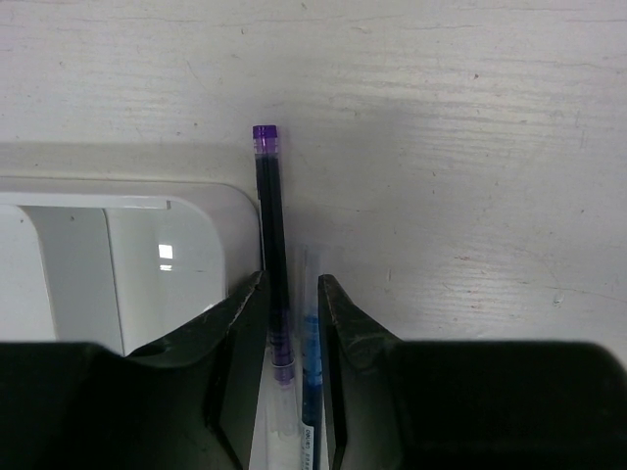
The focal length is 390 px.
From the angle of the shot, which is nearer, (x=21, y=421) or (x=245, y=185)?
(x=21, y=421)

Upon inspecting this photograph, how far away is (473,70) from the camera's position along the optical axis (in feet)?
0.447

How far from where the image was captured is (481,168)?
0.144 metres

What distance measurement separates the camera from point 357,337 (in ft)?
0.273

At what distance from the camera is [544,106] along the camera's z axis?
135 mm

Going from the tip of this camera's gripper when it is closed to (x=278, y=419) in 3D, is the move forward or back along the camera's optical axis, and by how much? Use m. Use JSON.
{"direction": "forward", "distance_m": 0.038}

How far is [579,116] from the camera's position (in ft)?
0.438

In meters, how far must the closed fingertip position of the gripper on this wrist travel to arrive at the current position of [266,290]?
0.011

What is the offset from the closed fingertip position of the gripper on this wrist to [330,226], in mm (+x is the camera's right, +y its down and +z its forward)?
(15, -22, 10)

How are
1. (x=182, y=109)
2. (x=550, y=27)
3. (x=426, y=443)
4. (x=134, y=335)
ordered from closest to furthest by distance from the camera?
(x=426, y=443), (x=550, y=27), (x=182, y=109), (x=134, y=335)

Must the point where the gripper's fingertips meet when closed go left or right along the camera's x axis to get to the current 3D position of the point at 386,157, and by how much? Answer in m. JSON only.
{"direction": "right", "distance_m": 0.036}

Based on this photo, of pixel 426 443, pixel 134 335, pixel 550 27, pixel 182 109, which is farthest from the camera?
pixel 134 335

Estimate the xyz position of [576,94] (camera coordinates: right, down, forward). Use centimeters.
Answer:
(9.4, -5.0, 13.2)

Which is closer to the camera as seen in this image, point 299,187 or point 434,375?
point 434,375

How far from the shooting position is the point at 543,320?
0.503 feet

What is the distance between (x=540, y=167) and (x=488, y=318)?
2.45 inches

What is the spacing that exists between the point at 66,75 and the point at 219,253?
4.46 inches

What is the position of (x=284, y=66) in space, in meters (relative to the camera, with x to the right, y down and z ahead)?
(-0.008, -0.066, 0.147)

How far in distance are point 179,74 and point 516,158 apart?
13.5cm

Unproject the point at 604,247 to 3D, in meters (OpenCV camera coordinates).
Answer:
(0.112, 0.003, 0.142)

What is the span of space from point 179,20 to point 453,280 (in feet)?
0.494

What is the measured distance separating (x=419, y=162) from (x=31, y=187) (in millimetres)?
153

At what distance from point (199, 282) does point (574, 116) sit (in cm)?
16.1

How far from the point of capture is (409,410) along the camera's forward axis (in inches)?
1.26

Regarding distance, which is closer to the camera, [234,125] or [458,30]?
[458,30]

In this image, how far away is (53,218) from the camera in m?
0.146

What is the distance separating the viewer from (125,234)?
0.174 m
